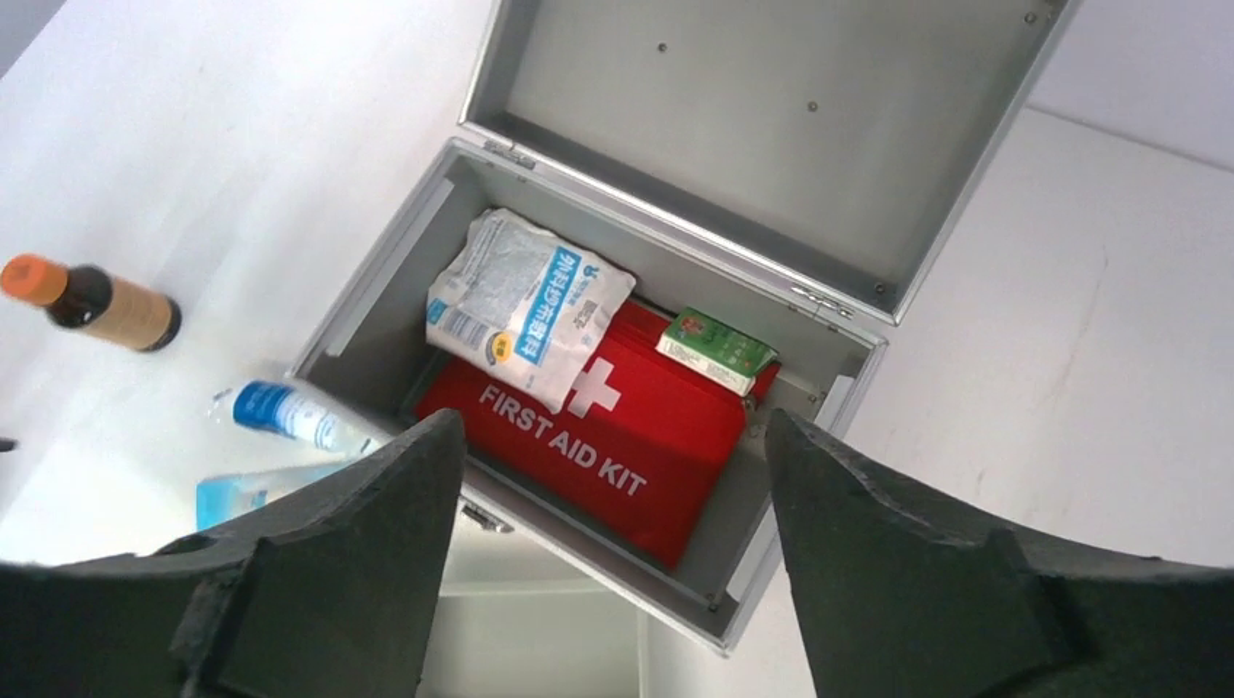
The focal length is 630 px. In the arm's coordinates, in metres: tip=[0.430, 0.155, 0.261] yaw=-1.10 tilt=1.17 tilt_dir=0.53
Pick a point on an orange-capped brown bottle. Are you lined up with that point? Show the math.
Orange-capped brown bottle: at (96, 304)
Where the gripper would land if lowered vertically: (667, 483)
Offset right in the image ≈ -0.365 m
Offset up in the image ≈ 0.114 m
Image right, in the arm's axes = (cos(yaw), sin(yaw)) = (cos(-1.10), sin(-1.10)) = (0.454, -0.891)
Image up, in the arm's axes = (-sin(yaw), cos(yaw)) = (0.891, 0.454)
Move = offset right * image right + offset up * image up = -0.365 * (0.454, -0.891) + 0.114 * (0.891, 0.454) = (-0.064, 0.377) m
New position = tip + move = (0.430, 0.155) + (-0.064, 0.377) = (0.366, 0.532) m
Length of the move = sqrt((-0.064)^2 + 0.377^2) = 0.382 m
Lined up (within 0.02 m)? 0.382 >= 0.02, so no
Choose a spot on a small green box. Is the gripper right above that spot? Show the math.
Small green box: at (705, 345)
Where the gripper would land if lowered vertically: (667, 483)
Offset right in the image ≈ 0.024 m
Offset up in the image ≈ 0.075 m
Image right, in the arm's axes = (cos(yaw), sin(yaw)) = (cos(-1.10), sin(-1.10)) = (0.454, -0.891)
Image up, in the arm's axes = (-sin(yaw), cos(yaw)) = (0.891, 0.454)
Move = offset right * image right + offset up * image up = 0.024 * (0.454, -0.891) + 0.075 * (0.891, 0.454) = (0.078, 0.013) m
New position = tip + move = (0.430, 0.155) + (0.078, 0.013) = (0.508, 0.168) m
Length of the move = sqrt(0.078^2 + 0.013^2) = 0.079 m
Lined up (within 0.02 m)? 0.079 >= 0.02, so no
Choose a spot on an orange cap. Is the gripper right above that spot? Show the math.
Orange cap: at (32, 277)
Where the gripper would land if lowered vertically: (667, 483)
Offset right in the image ≈ -0.374 m
Offset up in the image ≈ 0.121 m
Image right, in the arm's axes = (cos(yaw), sin(yaw)) = (cos(-1.10), sin(-1.10)) = (0.454, -0.891)
Image up, in the arm's axes = (-sin(yaw), cos(yaw)) = (0.891, 0.454)
Move = offset right * image right + offset up * image up = -0.374 * (0.454, -0.891) + 0.121 * (0.891, 0.454) = (-0.062, 0.388) m
New position = tip + move = (0.430, 0.155) + (-0.062, 0.388) = (0.368, 0.543) m
Length of the move = sqrt((-0.062)^2 + 0.388^2) = 0.393 m
Lined up (within 0.02 m)? 0.393 >= 0.02, so no
